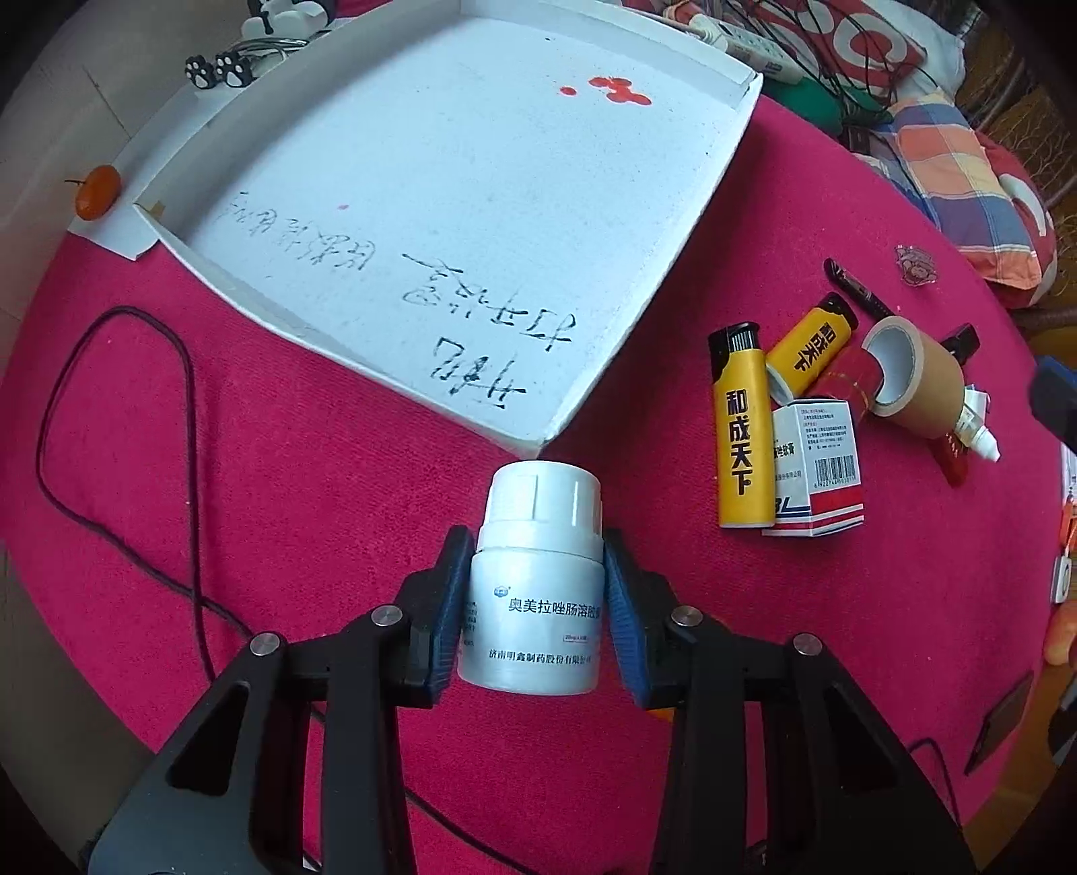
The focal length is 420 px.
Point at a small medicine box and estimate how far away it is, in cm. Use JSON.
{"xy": [818, 471], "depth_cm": 12.4}
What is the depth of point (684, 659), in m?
0.07
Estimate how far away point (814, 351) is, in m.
0.16
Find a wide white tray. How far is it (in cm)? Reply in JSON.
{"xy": [438, 202], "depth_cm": 16.4}
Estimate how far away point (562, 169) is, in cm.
17.3
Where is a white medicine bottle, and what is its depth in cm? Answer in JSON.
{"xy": [534, 591], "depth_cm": 9.1}
